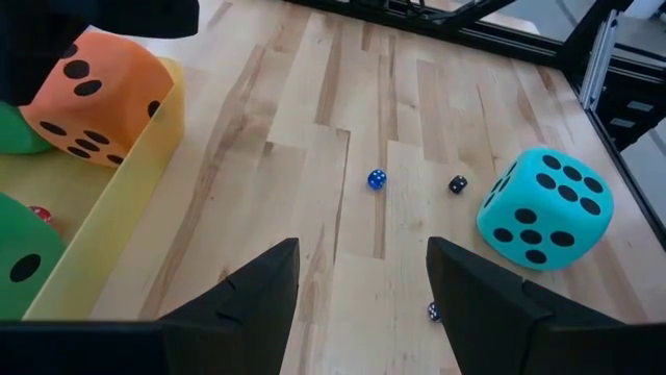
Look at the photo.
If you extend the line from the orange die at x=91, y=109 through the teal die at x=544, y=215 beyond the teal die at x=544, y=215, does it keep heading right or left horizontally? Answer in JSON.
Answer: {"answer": "right"}
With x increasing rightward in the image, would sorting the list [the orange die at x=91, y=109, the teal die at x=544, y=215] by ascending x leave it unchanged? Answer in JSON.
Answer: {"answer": "yes"}
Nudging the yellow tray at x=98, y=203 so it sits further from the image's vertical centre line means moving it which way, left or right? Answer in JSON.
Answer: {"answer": "left"}
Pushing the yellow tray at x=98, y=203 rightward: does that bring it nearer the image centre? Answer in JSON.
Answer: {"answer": "yes"}
